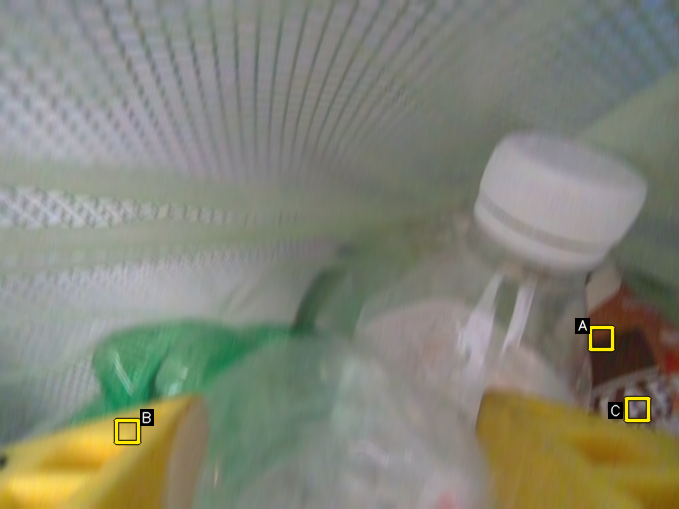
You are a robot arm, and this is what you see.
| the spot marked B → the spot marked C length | 13.5 cm |
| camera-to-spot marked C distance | 12.1 cm |
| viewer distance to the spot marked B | 7.2 cm |
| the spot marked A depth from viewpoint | 14.0 cm |
